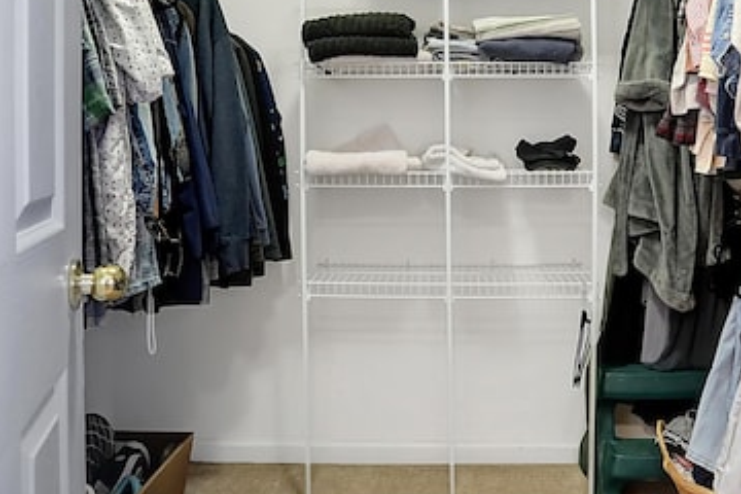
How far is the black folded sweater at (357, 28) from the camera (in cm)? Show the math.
Edge pixels: (301, 29), (415, 23)
Actual size ~ 35.3 cm
Size in the image = sqrt((415 - 301)**2 + (29 - 23)**2) = 114 px
Focal length ~ 730 px
Depth = focal length * actual size / size in the image = 730 * 35.3 / 114 = 226.0 cm
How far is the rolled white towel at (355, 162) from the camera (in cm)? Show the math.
Edge pixels: (303, 163), (421, 162)
Actual size ~ 37.0 cm
Size in the image = sqrt((421 - 303)**2 + (163 - 162)**2) = 118 px
Depth = focal length * actual size / size in the image = 730 * 37.0 / 118 = 228.9 cm
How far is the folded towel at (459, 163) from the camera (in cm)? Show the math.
Edge pixels: (421, 155), (508, 173)
Actual size ~ 28.3 cm
Size in the image = sqrt((508 - 421)**2 + (173 - 155)**2) = 89 px
Depth = focal length * actual size / size in the image = 730 * 28.3 / 89 = 232.1 cm
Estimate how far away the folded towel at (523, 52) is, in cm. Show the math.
Edge pixels: (478, 51), (582, 51)
Actual size ~ 32.6 cm
Size in the image = 582 - 478 = 104 px
Depth = focal length * actual size / size in the image = 730 * 32.6 / 104 = 228.8 cm
